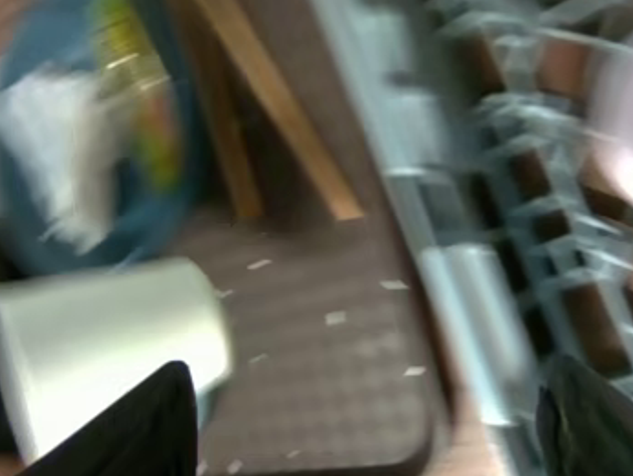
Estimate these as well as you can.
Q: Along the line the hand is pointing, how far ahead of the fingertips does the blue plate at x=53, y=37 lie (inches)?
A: Around 14.1 inches
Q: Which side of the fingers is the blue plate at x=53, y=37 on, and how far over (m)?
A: Left by 0.222 metres
